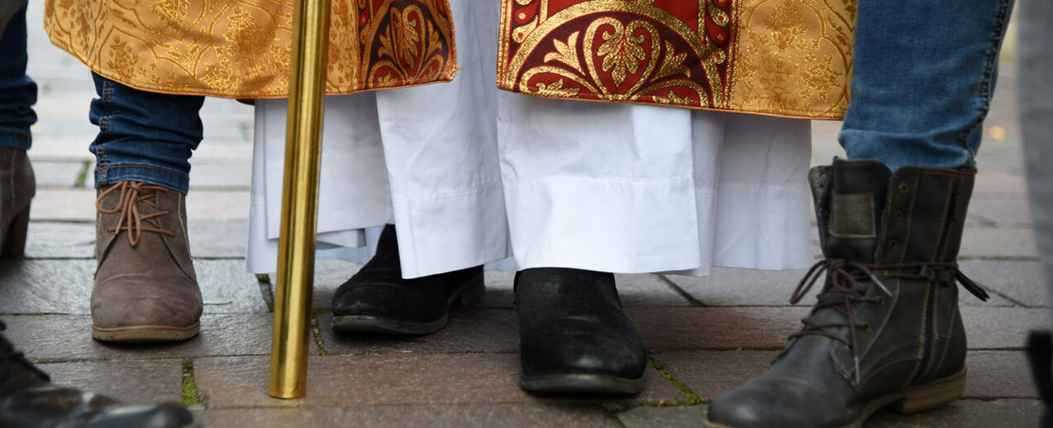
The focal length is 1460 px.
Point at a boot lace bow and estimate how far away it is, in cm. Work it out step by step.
Position in the image: (855, 294)
Edges: (790, 303), (960, 271)
Apparent size = sqrt((960 - 790)^2 + (303 - 271)^2) = 173 px
Real size: about 14.0 cm
Depth = focal length * real size / apparent size = 1460 * 14.0 / 173 = 118.2 cm
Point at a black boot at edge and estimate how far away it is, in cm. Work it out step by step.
Position in the image: (400, 296)
Edges: (333, 303), (483, 286)
Apparent size = sqrt((483 - 333)^2 + (303 - 286)^2) = 151 px
Real size: about 14.2 cm
Depth = focal length * real size / apparent size = 1460 * 14.2 / 151 = 137.3 cm
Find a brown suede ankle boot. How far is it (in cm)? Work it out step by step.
Position in the image: (142, 267)
Edges: (134, 181), (149, 340)
Apparent size = sqrt((149 - 134)^2 + (340 - 181)^2) = 160 px
Real size: about 15.0 cm
Depth = focal length * real size / apparent size = 1460 * 15.0 / 160 = 136.9 cm
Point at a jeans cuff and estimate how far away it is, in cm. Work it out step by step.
Position in the image: (142, 177)
Edges: (95, 173), (188, 180)
Apparent size = sqrt((188 - 95)^2 + (180 - 173)^2) = 93 px
Real size: about 8.9 cm
Depth = focal length * real size / apparent size = 1460 * 8.9 / 93 = 139.7 cm
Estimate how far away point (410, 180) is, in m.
1.351
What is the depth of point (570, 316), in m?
1.246
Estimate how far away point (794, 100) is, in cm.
129.9
